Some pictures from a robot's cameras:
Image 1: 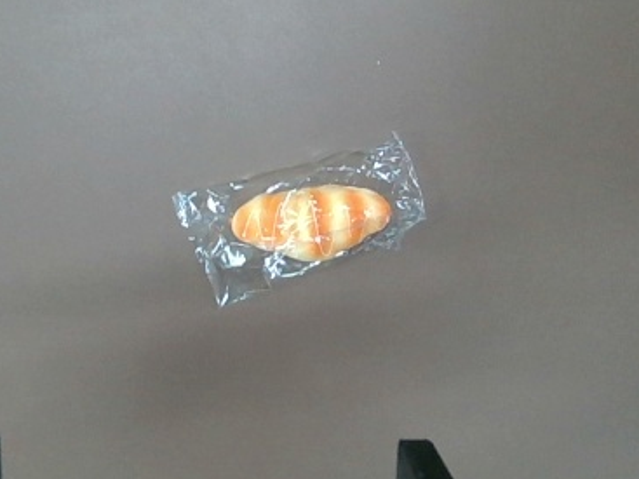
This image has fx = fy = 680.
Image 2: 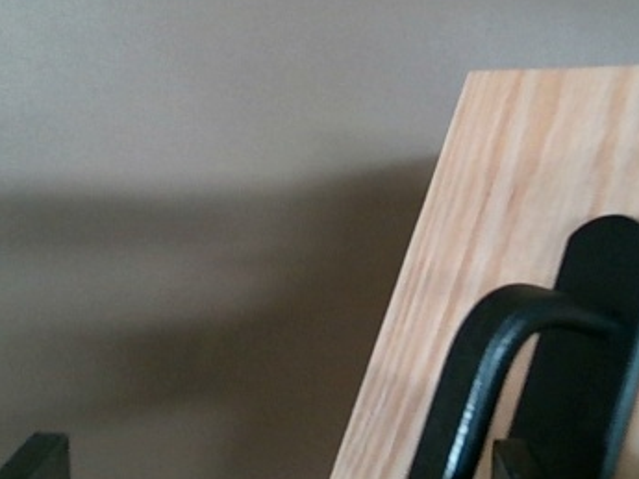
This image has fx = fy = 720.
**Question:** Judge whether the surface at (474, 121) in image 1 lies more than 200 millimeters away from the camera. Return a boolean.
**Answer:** true

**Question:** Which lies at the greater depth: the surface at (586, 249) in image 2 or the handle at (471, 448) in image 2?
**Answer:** Looks like the surface at (586, 249) in image 2.

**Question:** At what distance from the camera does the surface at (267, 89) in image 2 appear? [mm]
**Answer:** I'd say 386 millimeters.

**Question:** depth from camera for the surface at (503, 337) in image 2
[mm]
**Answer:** Around 145 millimeters.

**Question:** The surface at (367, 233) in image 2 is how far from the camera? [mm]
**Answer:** 429 millimeters, roughly.

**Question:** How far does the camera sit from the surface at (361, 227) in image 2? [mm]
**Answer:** 427 millimeters or so.

